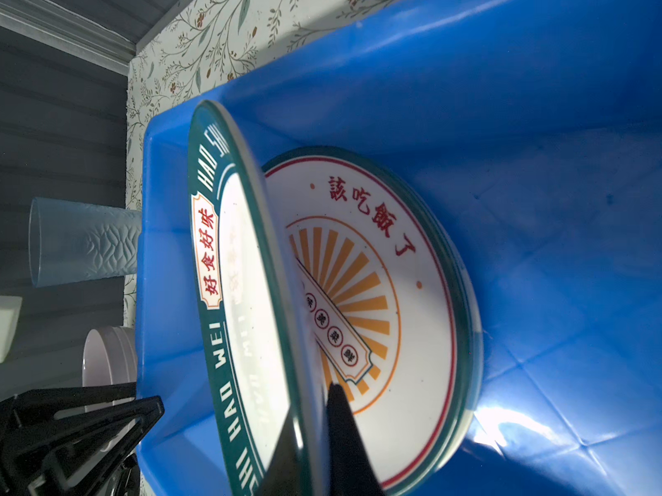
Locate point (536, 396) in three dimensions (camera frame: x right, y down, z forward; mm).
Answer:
(98, 66, 139)

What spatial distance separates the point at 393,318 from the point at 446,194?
7.3 cm

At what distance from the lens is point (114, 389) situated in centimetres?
20.8

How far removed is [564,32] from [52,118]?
0.676m

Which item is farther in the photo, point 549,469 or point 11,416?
point 11,416

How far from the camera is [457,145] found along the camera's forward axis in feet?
0.520

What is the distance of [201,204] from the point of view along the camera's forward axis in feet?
0.585

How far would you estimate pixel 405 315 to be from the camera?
5.64 inches

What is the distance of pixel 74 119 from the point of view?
475 mm

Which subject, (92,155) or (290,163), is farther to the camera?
(92,155)

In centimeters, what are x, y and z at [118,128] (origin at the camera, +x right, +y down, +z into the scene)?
(-42.1, -22.2, 52.9)

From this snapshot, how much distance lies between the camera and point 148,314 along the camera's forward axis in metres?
0.203

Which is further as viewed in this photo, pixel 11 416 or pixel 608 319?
pixel 11 416

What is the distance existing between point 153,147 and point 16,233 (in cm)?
44.9

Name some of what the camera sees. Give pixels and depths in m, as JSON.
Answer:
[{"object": "sunburst plate", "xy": [389, 265], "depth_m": 0.148}, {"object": "green lettered plate", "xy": [239, 257], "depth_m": 0.164}, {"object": "blue tumbler", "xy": [80, 240], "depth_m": 0.263}]

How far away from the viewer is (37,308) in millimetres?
457

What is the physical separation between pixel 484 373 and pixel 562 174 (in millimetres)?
99

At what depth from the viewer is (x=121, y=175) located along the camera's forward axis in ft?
1.764
